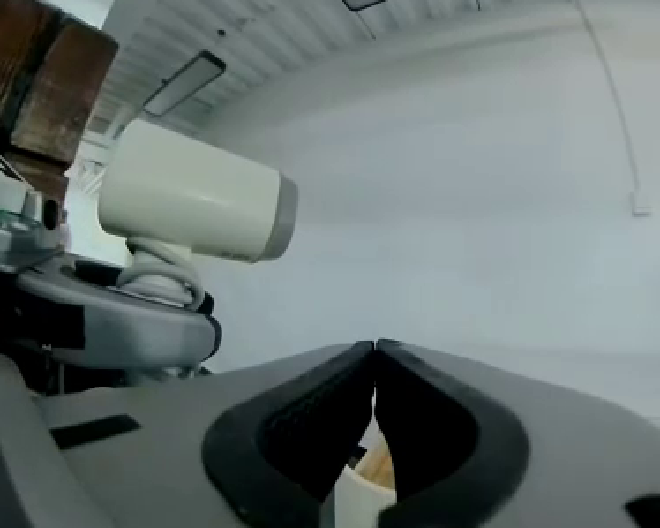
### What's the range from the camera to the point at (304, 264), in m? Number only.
1.684

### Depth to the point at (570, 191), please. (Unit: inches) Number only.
33.4

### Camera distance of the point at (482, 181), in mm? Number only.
1092

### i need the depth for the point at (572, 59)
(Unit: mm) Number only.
757

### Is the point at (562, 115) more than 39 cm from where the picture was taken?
Yes

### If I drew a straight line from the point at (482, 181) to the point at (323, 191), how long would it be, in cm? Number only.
95.8

